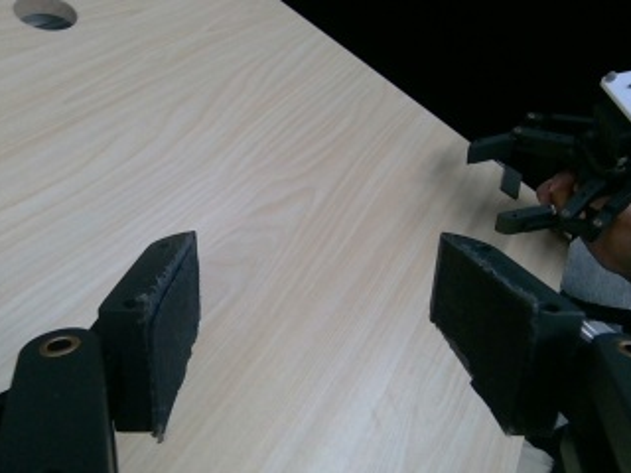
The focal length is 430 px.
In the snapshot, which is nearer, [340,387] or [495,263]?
[495,263]

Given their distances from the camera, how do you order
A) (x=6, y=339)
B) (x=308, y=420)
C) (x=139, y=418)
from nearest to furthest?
1. (x=139, y=418)
2. (x=6, y=339)
3. (x=308, y=420)

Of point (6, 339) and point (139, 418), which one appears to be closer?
point (139, 418)

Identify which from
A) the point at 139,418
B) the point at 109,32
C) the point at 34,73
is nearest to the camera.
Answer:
the point at 139,418

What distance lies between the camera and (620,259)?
16.35 inches

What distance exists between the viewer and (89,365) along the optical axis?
0.193ft

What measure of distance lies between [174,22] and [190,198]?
0.706ft

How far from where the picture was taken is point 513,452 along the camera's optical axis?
307 millimetres

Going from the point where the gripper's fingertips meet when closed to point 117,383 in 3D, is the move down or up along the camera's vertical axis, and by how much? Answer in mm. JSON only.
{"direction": "down", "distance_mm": 17}

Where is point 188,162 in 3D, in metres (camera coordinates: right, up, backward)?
(-0.100, 0.058, -0.329)

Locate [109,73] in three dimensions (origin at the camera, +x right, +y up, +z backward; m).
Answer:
(-0.172, 0.136, -0.343)

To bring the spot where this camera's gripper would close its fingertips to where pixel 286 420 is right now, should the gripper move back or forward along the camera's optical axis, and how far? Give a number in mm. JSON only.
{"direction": "forward", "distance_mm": 142}

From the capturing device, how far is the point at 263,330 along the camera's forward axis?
0.919 feet

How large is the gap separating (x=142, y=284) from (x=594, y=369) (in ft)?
0.240

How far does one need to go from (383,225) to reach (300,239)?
8.3 cm

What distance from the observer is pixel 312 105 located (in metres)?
0.429

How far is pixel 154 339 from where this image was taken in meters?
0.069

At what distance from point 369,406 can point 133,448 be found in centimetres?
14.6

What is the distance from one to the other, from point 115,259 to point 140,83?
0.561ft

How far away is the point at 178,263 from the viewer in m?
0.085

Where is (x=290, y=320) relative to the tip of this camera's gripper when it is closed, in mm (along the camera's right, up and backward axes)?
(-17, -50, -179)

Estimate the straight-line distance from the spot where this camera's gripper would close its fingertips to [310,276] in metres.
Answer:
0.205

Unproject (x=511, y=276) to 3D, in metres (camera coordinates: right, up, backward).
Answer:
(0.036, -0.007, -0.081)

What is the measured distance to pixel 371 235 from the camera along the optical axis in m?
0.364

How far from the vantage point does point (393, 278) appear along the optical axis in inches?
13.72

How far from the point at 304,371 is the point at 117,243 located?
14.8 cm

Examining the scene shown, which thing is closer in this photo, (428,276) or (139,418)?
(139,418)
